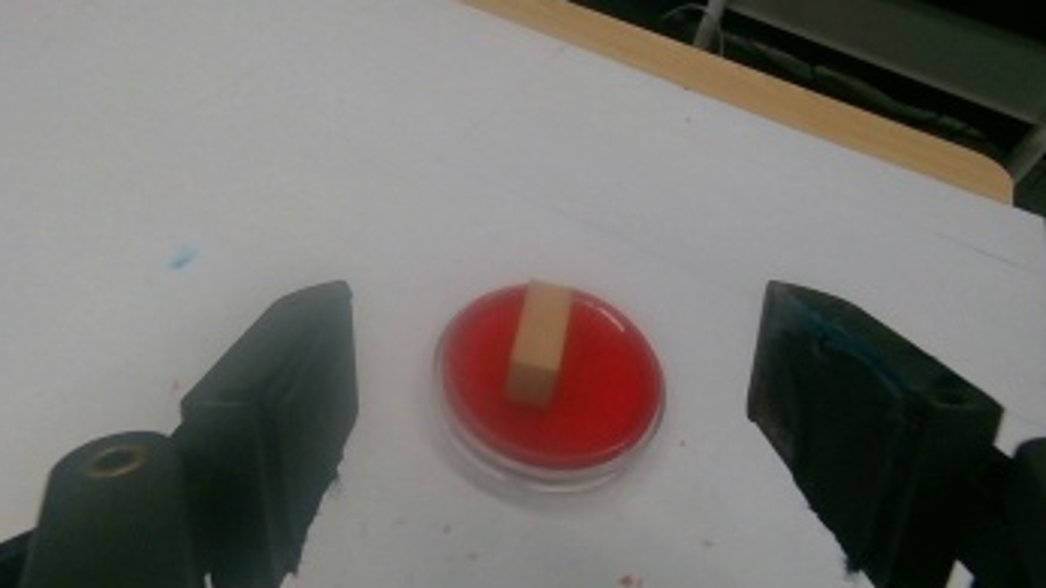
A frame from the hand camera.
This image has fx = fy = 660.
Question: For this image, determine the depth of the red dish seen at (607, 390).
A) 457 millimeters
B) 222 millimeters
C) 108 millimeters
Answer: B

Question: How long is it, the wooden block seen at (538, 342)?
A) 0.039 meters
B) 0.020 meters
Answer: A

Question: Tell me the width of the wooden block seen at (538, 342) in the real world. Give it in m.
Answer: 0.016 meters.

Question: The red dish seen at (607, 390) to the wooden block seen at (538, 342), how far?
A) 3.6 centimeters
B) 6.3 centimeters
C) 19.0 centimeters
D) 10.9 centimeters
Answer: A

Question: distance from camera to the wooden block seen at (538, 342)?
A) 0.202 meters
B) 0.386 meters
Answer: A

